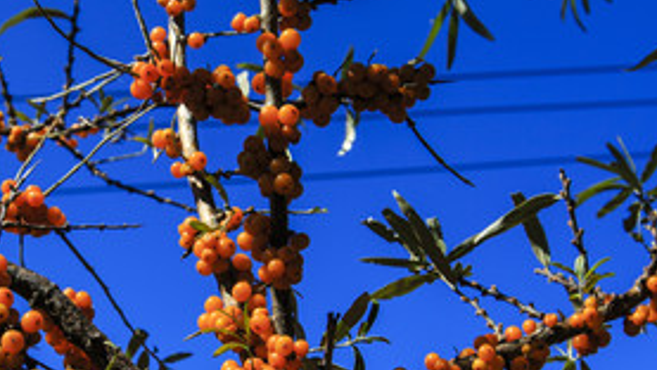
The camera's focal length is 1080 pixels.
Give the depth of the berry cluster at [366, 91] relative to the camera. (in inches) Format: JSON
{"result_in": 16.0}
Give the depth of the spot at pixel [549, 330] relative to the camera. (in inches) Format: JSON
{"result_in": 16.5}
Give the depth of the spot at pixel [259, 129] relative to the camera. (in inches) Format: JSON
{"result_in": 16.3}
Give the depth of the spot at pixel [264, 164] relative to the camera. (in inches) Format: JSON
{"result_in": 16.0}
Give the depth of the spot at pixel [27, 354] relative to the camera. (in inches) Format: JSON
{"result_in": 15.6}
